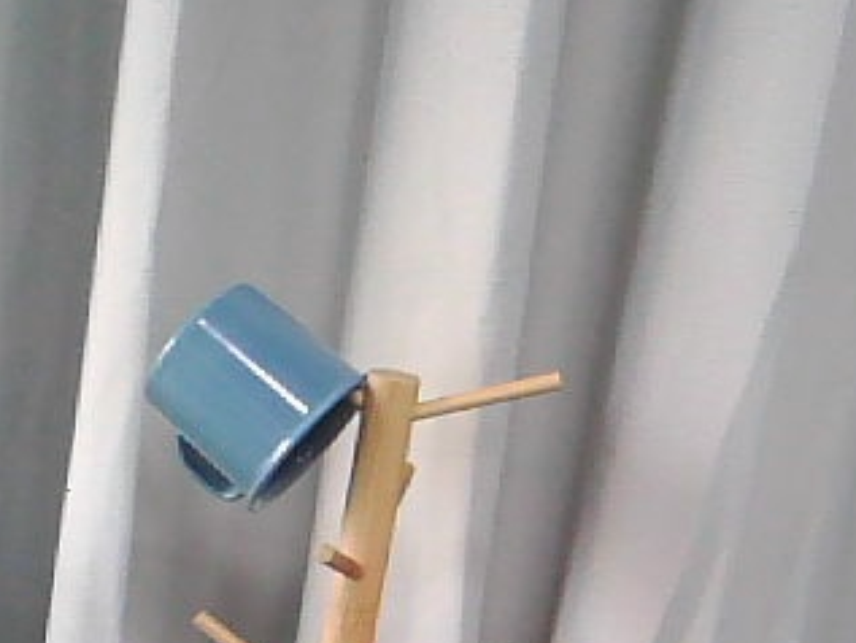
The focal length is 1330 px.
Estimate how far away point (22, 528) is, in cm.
73.7
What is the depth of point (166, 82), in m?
0.634
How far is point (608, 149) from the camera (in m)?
0.645
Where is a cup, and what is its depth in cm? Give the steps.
Location: (252, 393)
Edge pixels: (172, 338), (315, 456)
Apparent size = √((315 − 172)² + (456 − 338)²) = 185 px
Actual size ≈ 7.6 cm
Distance from the camera = focal length × actual size ÷ apparent size = 1330 × 7.6 ÷ 185 = 54.6 cm
